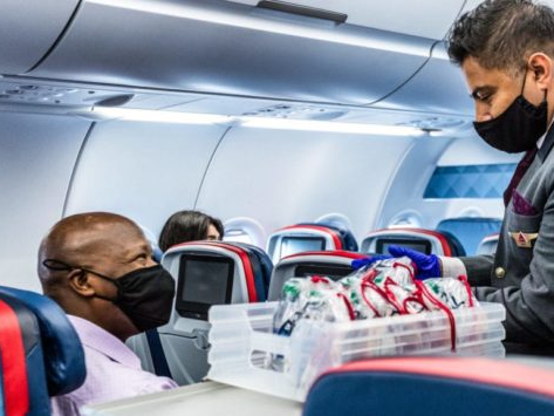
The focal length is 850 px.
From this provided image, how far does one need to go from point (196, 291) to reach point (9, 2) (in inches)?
69.2

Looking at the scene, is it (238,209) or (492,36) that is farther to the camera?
(238,209)

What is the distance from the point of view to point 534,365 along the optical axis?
750 millimetres

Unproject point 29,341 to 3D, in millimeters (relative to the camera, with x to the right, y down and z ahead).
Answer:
(-504, 273, 1775)

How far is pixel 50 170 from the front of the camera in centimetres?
629

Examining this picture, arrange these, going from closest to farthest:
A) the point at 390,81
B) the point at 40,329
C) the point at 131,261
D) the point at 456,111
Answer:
the point at 40,329, the point at 131,261, the point at 390,81, the point at 456,111

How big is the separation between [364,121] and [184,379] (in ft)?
11.0

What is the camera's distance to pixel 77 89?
197 inches

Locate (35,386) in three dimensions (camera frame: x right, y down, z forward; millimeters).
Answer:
(-491, 363, 1771)

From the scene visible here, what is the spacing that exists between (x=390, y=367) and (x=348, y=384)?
0.17ft

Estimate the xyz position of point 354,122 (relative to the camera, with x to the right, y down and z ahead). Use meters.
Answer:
(0.67, -0.75, 7.41)

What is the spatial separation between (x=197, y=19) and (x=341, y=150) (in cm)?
450

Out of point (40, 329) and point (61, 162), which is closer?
point (40, 329)

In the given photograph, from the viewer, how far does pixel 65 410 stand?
2103 mm

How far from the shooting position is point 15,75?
447 cm

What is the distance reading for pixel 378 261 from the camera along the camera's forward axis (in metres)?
1.76

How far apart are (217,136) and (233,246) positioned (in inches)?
129

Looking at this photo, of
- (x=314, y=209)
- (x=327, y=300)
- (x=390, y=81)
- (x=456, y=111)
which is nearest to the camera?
(x=327, y=300)

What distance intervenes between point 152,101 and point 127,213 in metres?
1.51

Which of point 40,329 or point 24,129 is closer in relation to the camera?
point 40,329

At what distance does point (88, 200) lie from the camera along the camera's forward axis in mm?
6611

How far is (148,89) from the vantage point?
5.09 metres

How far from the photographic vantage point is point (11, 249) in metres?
6.14
